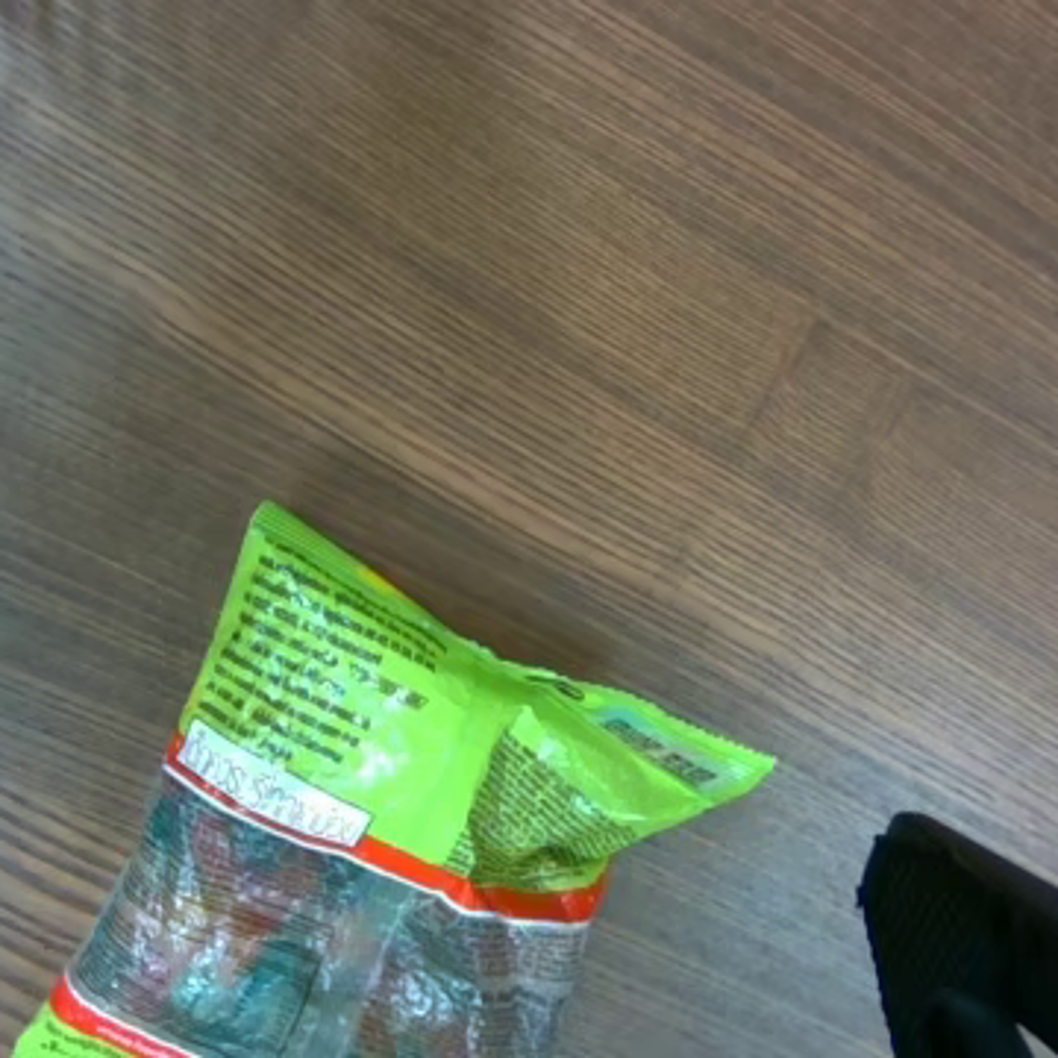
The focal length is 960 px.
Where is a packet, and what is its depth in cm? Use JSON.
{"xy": [407, 792], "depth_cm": 22.3}
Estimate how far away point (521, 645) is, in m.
0.268
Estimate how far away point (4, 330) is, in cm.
24.0
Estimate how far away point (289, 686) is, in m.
0.225
